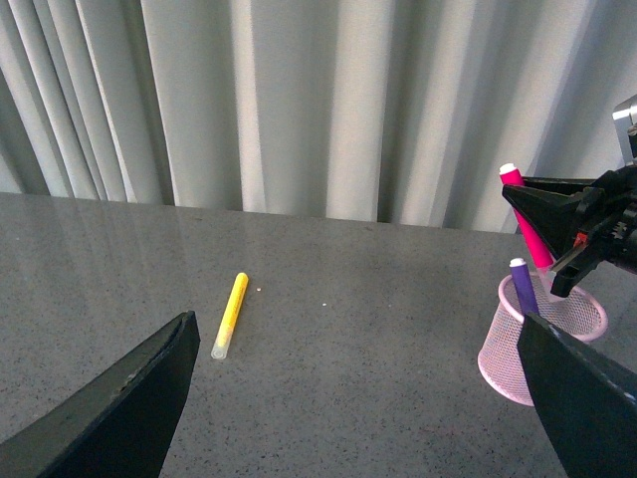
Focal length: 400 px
TCP aim correction toward the yellow marker at 220,351 (cm; count left and down as positive):
11.0, 23.2
the pink pen at 510,173 lateral offset relative to the gripper (cm; use signs: + is left):
-14.4
estimated depth of the pink pen at 510,173 (cm):
31.4
